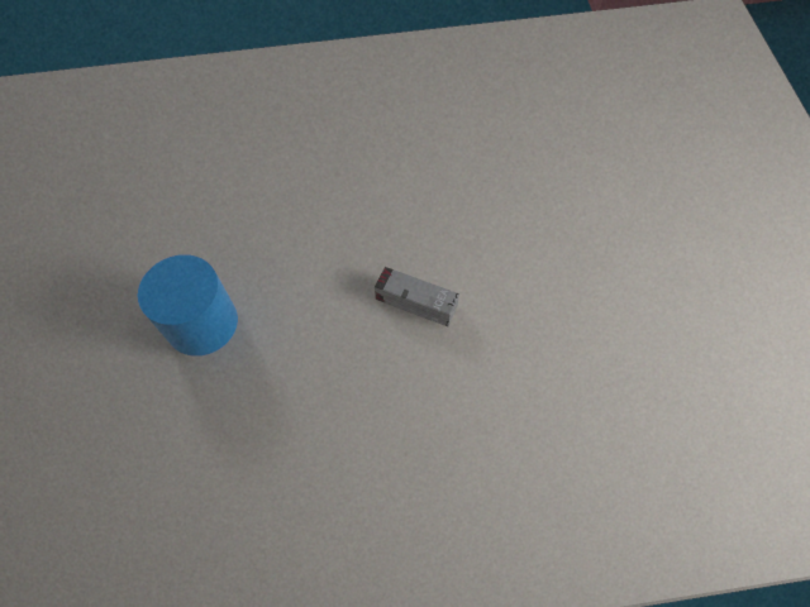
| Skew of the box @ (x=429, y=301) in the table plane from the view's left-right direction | 23 degrees |
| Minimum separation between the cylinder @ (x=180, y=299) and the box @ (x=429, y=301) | 0.115 meters |
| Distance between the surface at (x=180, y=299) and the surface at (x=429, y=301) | 0.188 meters |
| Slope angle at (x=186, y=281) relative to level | 0 degrees |
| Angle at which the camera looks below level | 63 degrees |
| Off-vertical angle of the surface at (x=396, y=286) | 89 degrees |
